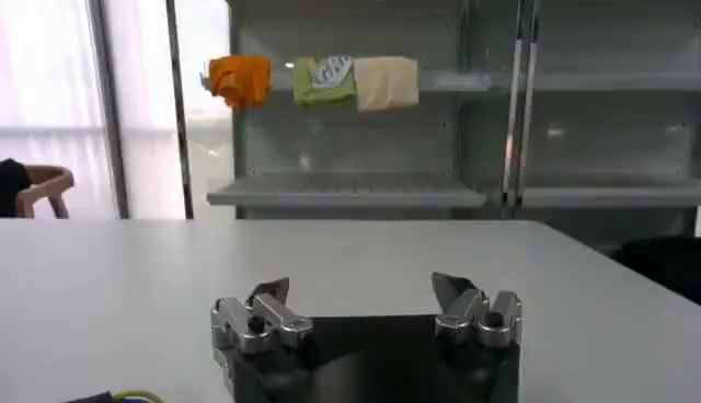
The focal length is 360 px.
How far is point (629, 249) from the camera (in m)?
1.318
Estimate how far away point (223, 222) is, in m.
0.614
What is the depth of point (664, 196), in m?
1.178
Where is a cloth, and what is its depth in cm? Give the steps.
Pixel: (388, 73)
Endpoints: (356, 85), (417, 80)
Size in the image = √((417 − 356)² + (85 − 80)²) = 61 px
Real size ≈ 18.7 cm
Distance = focal length × real size / size in the image = 360 × 18.7 / 61 = 110.4 cm
